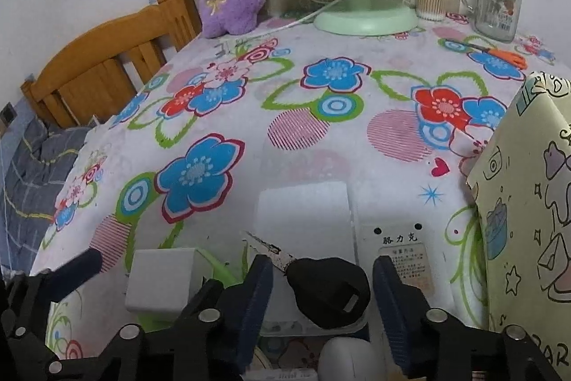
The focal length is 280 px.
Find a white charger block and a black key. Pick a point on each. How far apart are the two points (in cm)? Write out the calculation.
White charger block: at (166, 277), depth: about 12.5 cm
Black key: at (332, 293), depth: about 11.0 cm
Offset across the image: about 8.7 cm
Depth offset = 12.5 - 11.0 = 1.5 cm
Straight-line distance = sqrt(offset across the image^2 + depth offset^2) = sqrt(8.7^2 + 1.5^2) = 8.8 cm
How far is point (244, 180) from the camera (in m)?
0.204
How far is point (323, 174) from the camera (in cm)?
19.8
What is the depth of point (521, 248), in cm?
9.3
